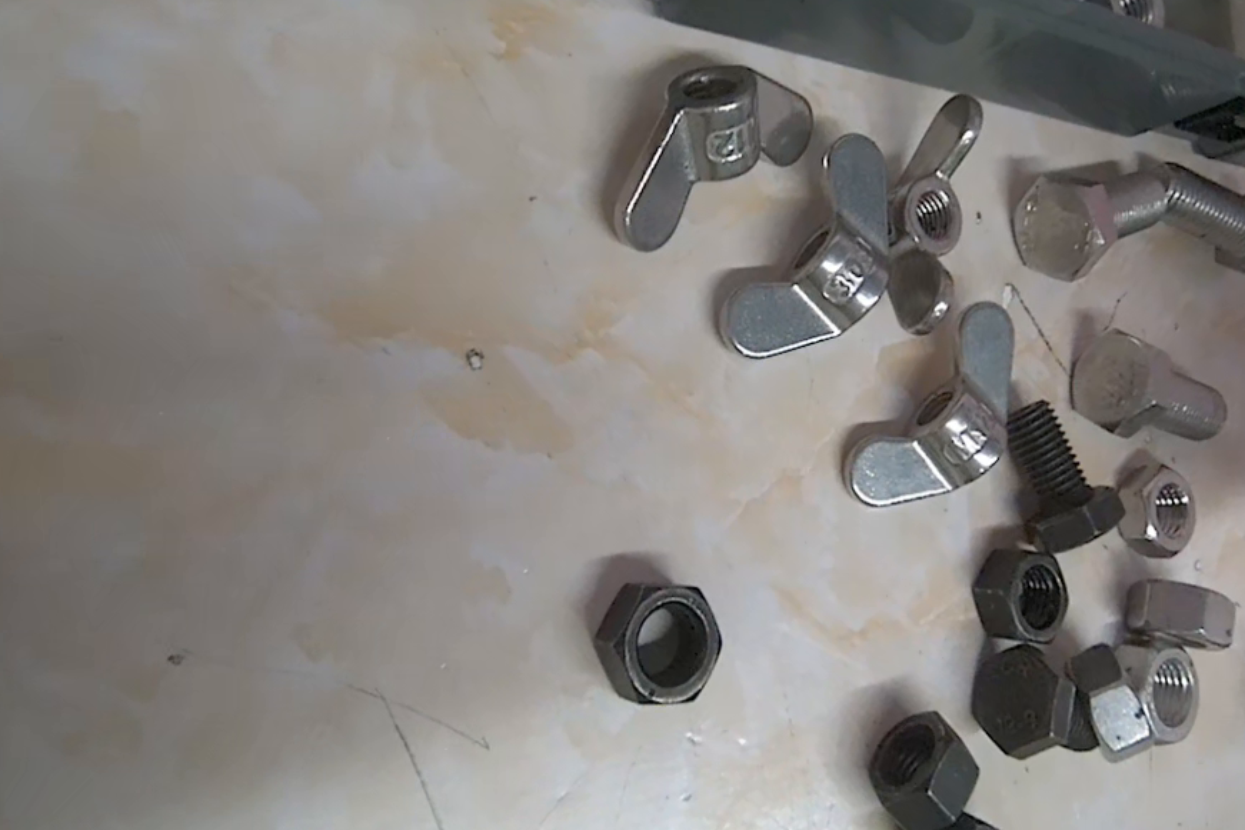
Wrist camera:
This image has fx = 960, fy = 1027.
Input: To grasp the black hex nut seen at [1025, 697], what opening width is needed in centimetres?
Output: 2.4
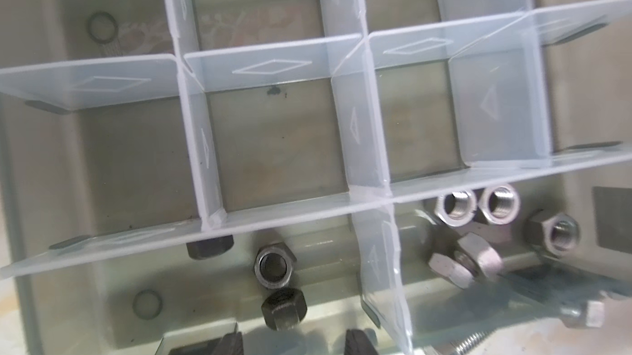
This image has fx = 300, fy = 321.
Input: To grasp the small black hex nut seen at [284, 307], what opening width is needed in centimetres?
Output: 2.3
